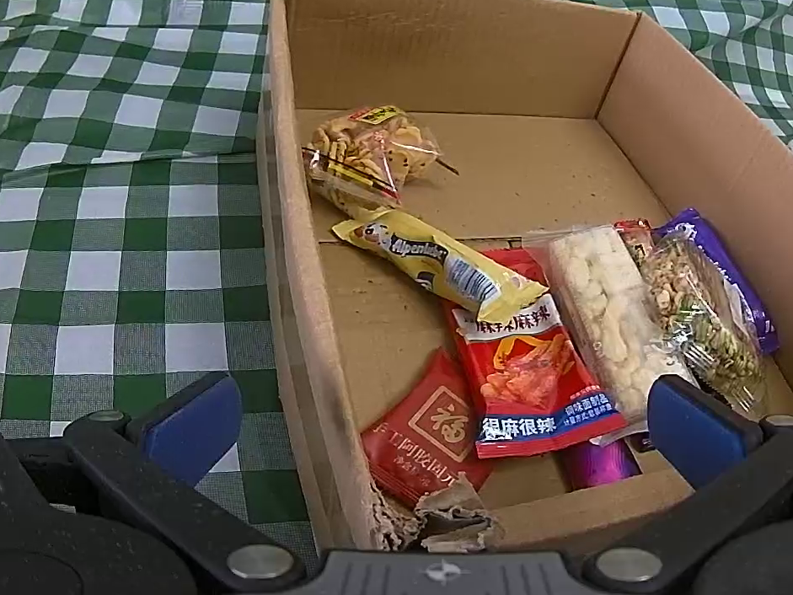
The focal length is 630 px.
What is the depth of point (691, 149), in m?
0.411
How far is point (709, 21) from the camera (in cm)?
60.8
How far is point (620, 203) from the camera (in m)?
0.429
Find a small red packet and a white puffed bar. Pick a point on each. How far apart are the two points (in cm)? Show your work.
Small red packet: pixel (427, 442), depth ≈ 25.2 cm
White puffed bar: pixel (608, 315), depth ≈ 29.2 cm
Difference across the image ≈ 9.8 cm
Depth difference = 29.2 - 25.2 = 4.0 cm
Straight-line distance = √(difference across the image² + depth difference²) = √(9.8² + 4.0²) = 10.6 cm
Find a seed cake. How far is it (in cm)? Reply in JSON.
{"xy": [701, 324], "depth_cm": 27.4}
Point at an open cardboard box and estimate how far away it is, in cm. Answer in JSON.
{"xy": [448, 54], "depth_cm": 43.0}
